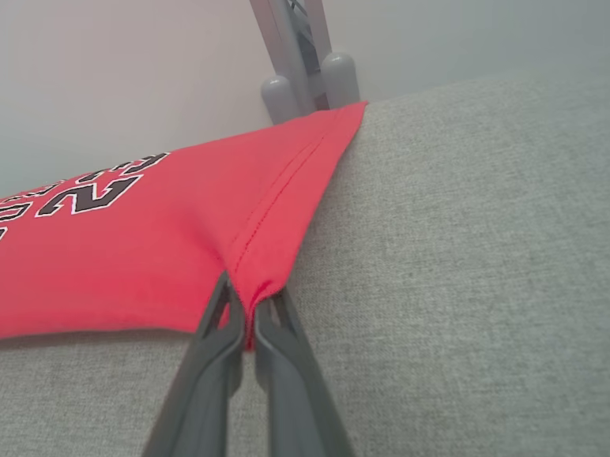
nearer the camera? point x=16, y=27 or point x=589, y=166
Between point x=16, y=27 and point x=589, y=166, the one more in the foreground is point x=589, y=166.

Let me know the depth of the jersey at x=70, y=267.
Relative to the camera, the jersey at x=70, y=267 sits at a depth of 15.9 centimeters.

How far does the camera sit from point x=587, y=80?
Point x=587, y=80 is at a depth of 19.1 centimeters.

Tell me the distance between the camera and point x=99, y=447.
The distance between the camera and point x=99, y=447 comes out to 12.7 centimeters.

